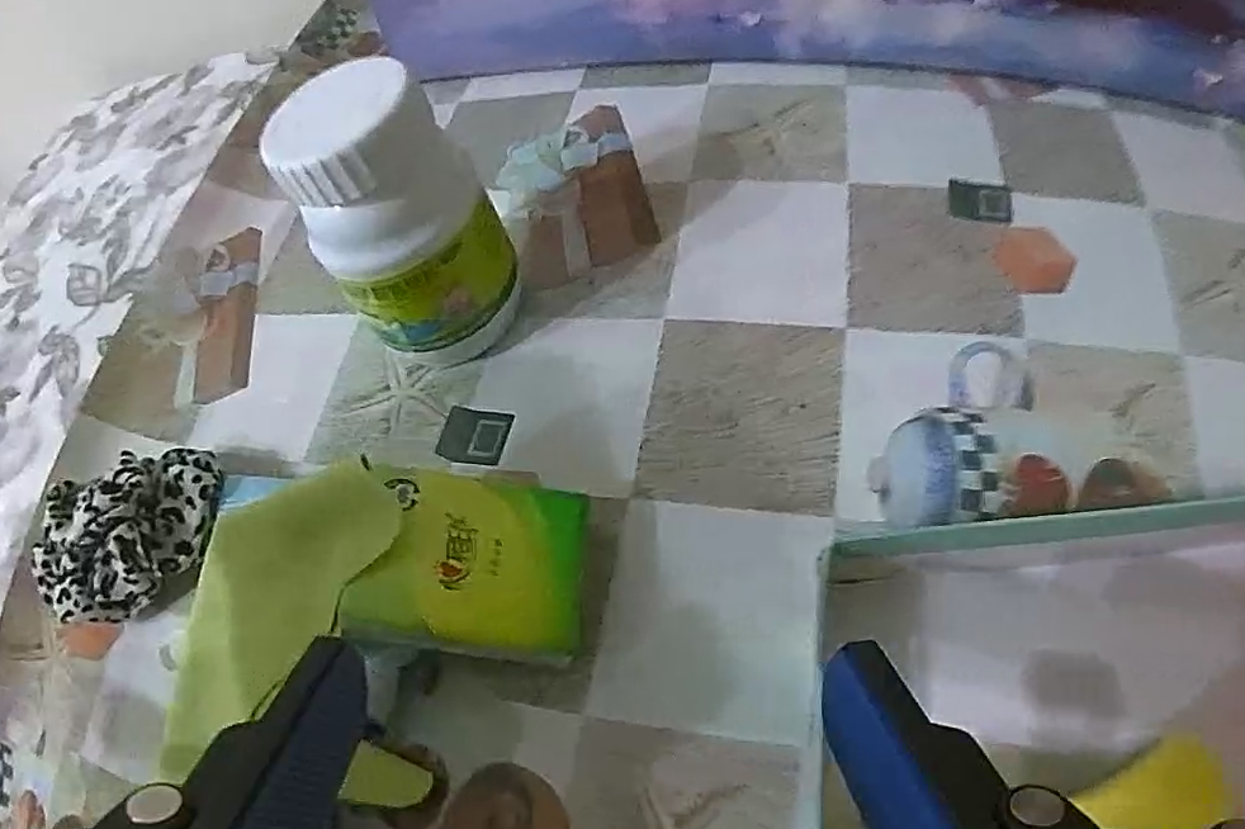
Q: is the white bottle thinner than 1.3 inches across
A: No.
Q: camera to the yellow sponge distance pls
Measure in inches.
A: 5.2 inches.
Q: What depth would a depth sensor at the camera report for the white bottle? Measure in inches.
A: 8.7 inches.
